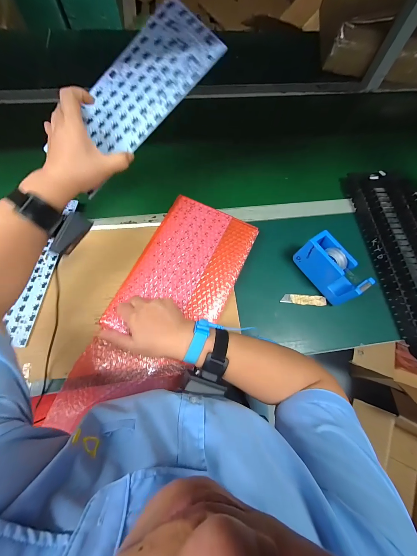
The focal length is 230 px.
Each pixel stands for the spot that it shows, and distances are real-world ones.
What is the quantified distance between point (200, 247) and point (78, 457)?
35.7 cm

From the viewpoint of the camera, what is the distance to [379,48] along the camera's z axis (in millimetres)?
669

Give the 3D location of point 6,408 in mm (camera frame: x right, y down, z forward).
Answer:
(-199, 128, 222)

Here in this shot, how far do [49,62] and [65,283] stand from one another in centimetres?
89.6

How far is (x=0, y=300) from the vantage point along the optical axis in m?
0.316

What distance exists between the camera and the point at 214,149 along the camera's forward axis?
795 millimetres

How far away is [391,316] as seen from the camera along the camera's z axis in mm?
453

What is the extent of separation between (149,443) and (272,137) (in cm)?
125.3

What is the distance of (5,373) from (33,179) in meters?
0.247

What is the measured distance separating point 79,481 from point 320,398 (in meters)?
0.289

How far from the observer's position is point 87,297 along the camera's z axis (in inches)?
16.87

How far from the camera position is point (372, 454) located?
264 millimetres

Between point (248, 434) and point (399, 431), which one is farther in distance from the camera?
point (399, 431)

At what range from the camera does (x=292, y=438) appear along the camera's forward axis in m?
0.273

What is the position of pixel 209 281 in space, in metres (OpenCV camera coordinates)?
(0.002, 0.007, 0.434)

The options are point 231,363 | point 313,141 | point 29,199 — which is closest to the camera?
point 29,199

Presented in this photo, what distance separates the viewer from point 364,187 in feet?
1.816

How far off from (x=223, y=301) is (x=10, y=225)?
0.342m

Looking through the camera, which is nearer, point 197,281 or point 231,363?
point 231,363

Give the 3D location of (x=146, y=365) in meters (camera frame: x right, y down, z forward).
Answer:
(-0.107, 0.152, 0.391)

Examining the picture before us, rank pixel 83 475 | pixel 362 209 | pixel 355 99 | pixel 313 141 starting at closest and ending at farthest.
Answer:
pixel 83 475
pixel 362 209
pixel 355 99
pixel 313 141

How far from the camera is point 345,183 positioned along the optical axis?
0.573 metres

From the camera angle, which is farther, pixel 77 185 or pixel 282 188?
pixel 282 188
